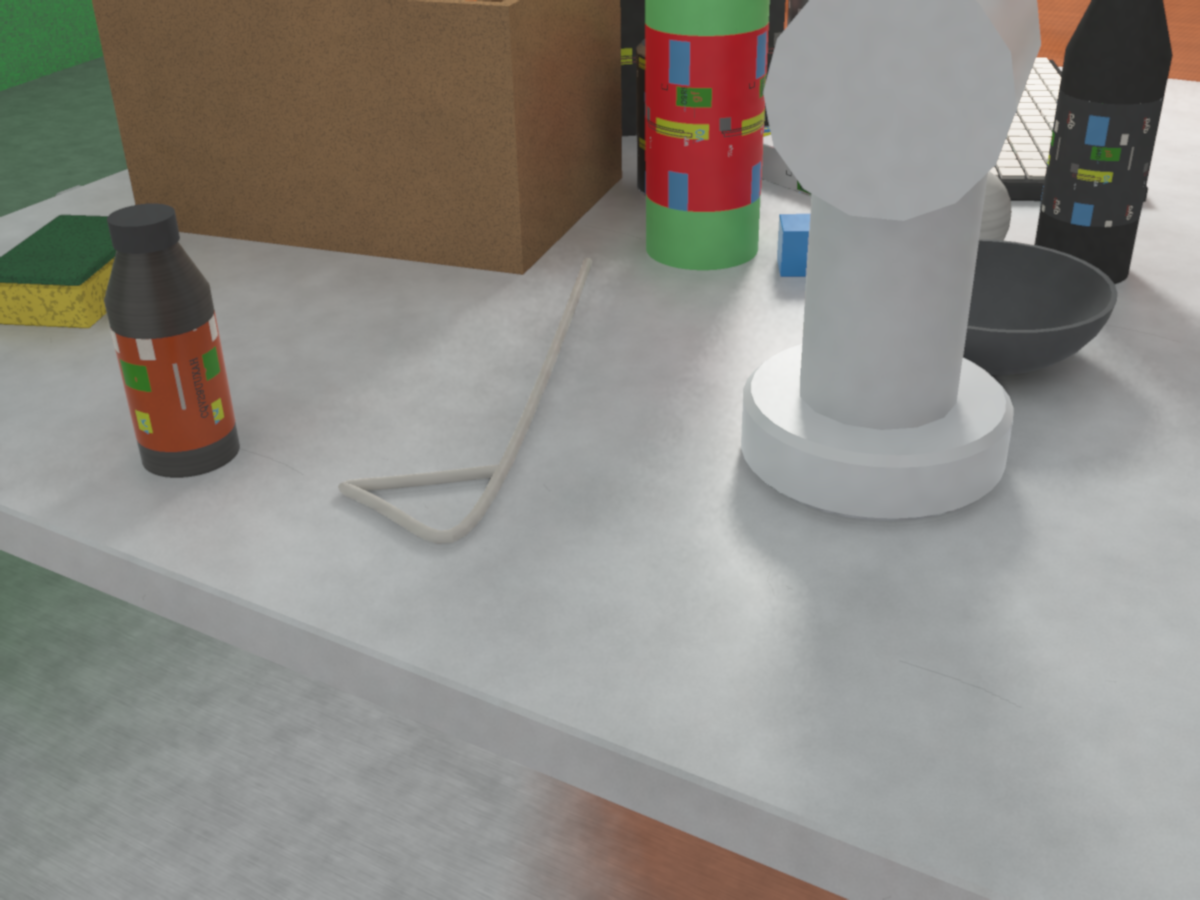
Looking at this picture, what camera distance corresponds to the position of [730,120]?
0.802 meters

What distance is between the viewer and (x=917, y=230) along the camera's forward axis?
0.548m

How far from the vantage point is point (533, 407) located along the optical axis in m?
0.684

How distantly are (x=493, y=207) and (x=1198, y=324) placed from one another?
434mm

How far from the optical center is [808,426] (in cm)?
60.1

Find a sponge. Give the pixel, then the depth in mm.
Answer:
[58, 274], 777 mm

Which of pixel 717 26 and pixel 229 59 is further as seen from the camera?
pixel 229 59

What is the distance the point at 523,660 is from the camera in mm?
516

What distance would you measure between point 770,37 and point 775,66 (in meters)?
0.599

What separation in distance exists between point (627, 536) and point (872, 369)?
13.3 centimetres

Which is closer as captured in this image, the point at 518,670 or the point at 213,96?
the point at 518,670

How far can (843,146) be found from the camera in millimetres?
522

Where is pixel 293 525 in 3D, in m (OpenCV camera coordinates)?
(-0.142, 0.035, 0.602)

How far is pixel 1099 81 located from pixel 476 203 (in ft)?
1.253

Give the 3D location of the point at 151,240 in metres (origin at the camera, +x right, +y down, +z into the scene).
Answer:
(-0.203, -0.095, 0.589)

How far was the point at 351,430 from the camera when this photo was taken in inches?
26.67

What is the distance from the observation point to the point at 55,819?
1580 mm

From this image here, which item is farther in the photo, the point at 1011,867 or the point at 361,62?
the point at 361,62
